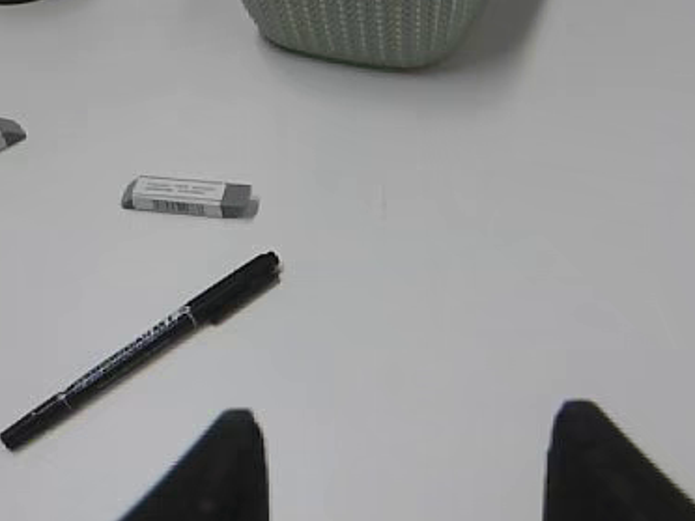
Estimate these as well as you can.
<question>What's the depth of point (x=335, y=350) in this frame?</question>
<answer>The depth is 39.9 centimeters.</answer>
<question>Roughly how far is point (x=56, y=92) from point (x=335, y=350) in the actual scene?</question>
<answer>Approximately 23.5 centimeters.</answer>
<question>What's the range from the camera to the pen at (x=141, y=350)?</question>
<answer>39.8 centimeters from the camera.</answer>
